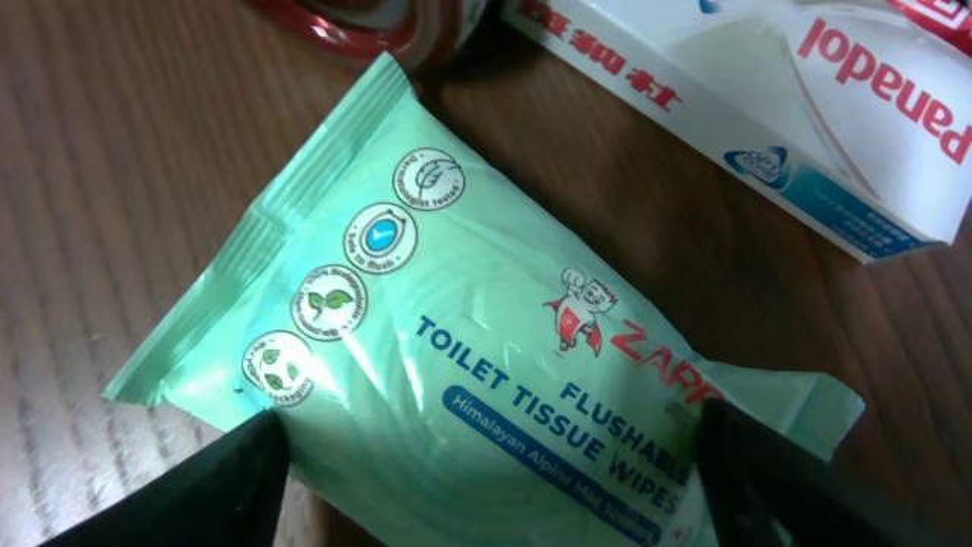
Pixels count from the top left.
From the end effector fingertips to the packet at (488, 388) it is 0.017 m.
